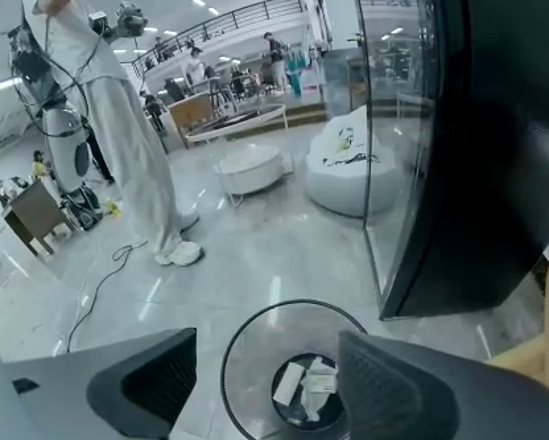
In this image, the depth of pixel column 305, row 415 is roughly 13.4 in.
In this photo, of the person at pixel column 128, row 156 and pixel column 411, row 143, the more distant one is the person at pixel column 128, row 156.
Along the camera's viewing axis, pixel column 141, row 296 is 30.0 in out.
